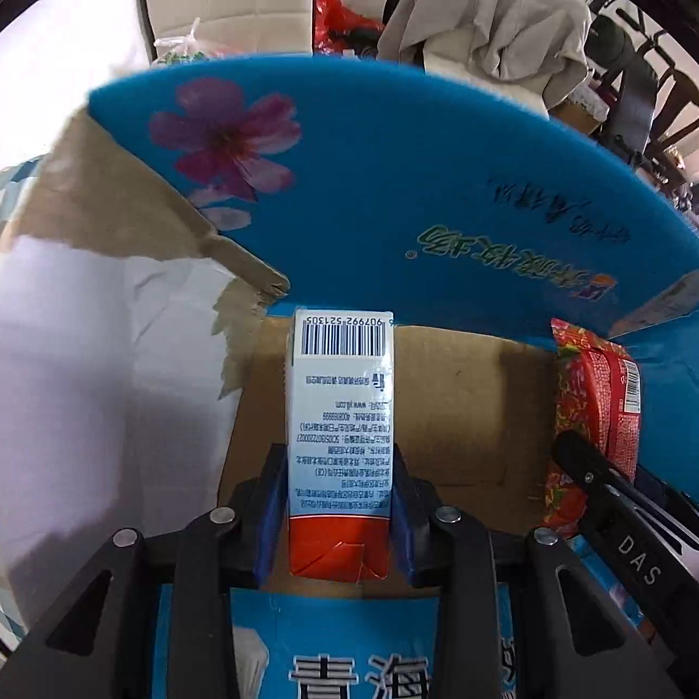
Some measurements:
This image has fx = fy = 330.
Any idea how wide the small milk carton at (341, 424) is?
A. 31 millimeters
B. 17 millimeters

A. 31 millimeters

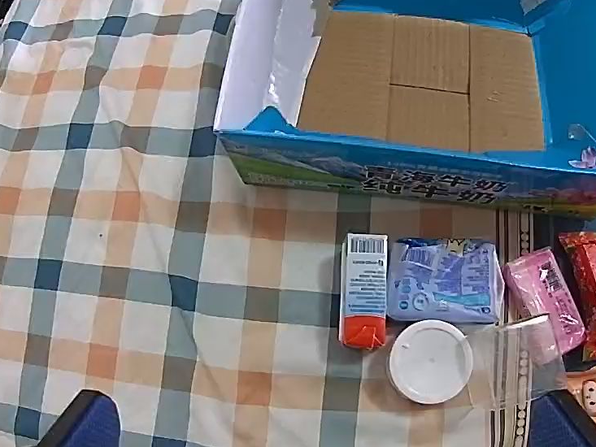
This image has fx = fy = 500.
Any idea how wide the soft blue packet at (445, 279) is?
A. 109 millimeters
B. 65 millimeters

B. 65 millimeters

